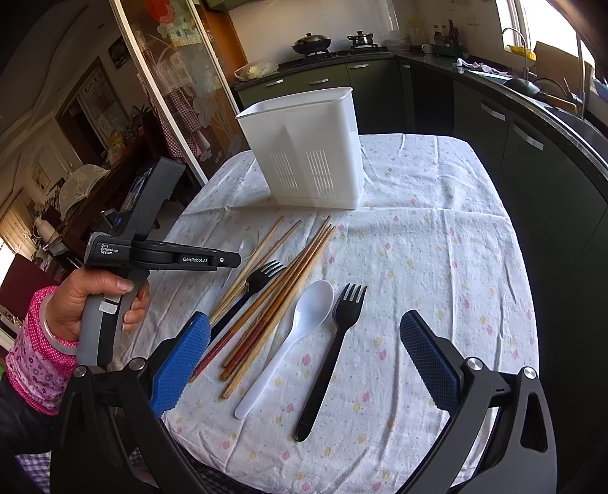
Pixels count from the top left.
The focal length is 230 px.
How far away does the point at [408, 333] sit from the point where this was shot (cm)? 10.1 cm
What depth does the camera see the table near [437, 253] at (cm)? 23.7 cm
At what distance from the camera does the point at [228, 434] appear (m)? 0.170 m
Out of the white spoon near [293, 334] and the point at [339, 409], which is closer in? the point at [339, 409]
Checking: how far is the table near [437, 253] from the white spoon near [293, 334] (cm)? 18.3 cm
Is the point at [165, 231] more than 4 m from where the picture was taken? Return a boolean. false
